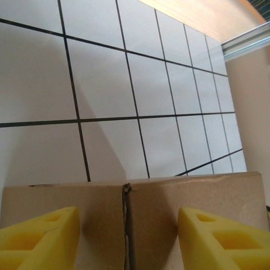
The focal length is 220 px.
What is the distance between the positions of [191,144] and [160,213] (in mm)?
342

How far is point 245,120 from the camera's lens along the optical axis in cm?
63.1

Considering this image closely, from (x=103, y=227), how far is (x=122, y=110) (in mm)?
227

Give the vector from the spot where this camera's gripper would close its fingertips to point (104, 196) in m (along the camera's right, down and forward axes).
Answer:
(-0.009, -0.011, -0.007)

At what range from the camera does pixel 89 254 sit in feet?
0.289

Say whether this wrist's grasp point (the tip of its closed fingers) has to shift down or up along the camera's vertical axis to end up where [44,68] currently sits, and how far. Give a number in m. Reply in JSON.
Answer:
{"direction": "up", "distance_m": 0.104}

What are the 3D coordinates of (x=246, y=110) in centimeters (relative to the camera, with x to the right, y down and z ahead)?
(30.8, -6.8, 62.8)

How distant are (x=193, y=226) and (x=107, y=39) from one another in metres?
0.285

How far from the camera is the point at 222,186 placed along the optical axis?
0.430ft

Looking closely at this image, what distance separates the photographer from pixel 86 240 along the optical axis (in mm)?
90

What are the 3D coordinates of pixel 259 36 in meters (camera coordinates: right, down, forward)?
(0.316, -0.248, 0.574)

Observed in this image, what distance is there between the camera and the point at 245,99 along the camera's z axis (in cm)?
62.8

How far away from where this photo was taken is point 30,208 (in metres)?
0.134

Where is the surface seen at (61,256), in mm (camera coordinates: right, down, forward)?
(-23, 39, 69)

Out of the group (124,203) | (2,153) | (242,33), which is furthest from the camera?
(242,33)

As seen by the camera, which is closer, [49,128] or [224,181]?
[224,181]

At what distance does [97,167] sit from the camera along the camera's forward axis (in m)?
0.256

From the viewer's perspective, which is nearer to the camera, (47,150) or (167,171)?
(47,150)

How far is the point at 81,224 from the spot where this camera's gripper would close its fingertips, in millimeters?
21

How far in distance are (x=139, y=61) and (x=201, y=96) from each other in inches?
7.65

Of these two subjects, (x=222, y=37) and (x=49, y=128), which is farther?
(x=222, y=37)

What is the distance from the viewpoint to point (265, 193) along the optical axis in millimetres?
610

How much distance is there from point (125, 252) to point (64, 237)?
0.85 inches

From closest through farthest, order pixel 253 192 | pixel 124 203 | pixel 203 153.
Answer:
pixel 124 203 → pixel 253 192 → pixel 203 153

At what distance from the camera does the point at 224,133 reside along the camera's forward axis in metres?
0.538

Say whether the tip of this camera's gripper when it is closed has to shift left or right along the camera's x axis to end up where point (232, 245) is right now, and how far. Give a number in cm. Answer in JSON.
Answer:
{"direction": "right", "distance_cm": 3.5}

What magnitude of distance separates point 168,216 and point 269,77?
0.627 meters
